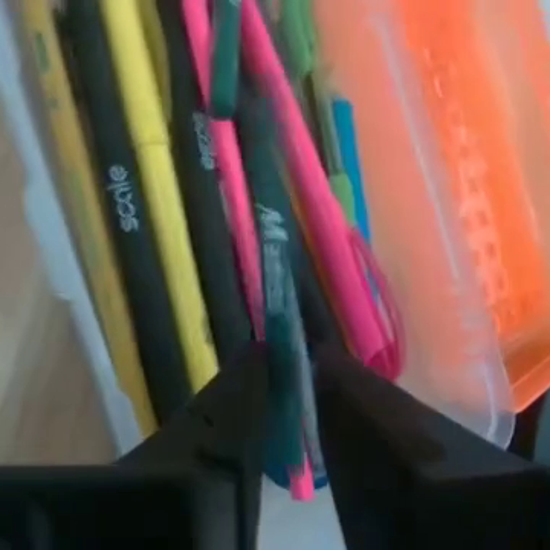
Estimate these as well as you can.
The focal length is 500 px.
**gripper-frame offset to the pens at pixel (159,211)? Answer in m. Reply in plain English.**
In the tool frame, the pens at pixel (159,211) is offset from the fingertips by 0.033 m left, 0.025 m up and 0.037 m forward.

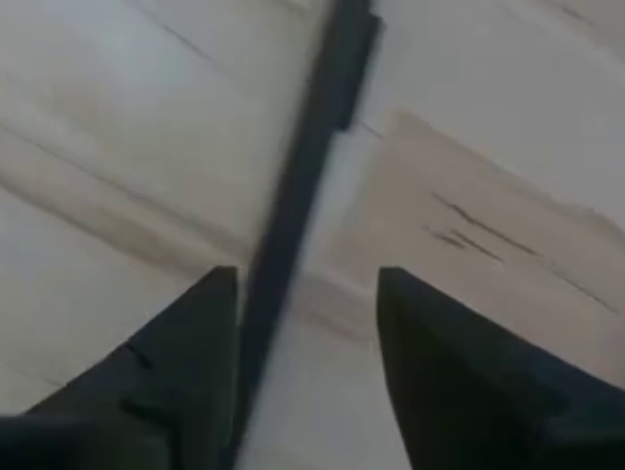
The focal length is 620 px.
**gripper-frame offset to the black pen at pixel (324,88)? Answer in m. Reply in plain English.**
In the tool frame, the black pen at pixel (324,88) is offset from the fingertips by 0.007 m right, 0.025 m up and 0.054 m forward.

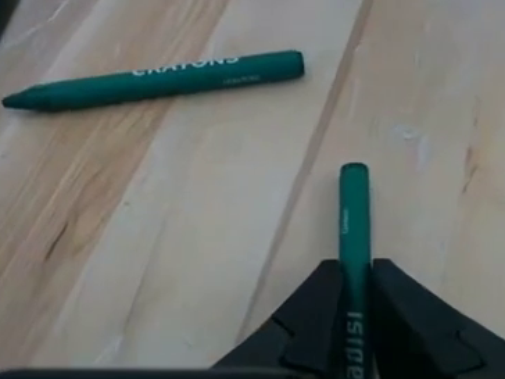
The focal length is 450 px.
**gripper-frame offset to the green crayon at pixel (351,281)? Answer in m. Reply in plain English.**
In the tool frame, the green crayon at pixel (351,281) is offset from the fingertips by 0.004 m left, 0.017 m up and 0.029 m back.

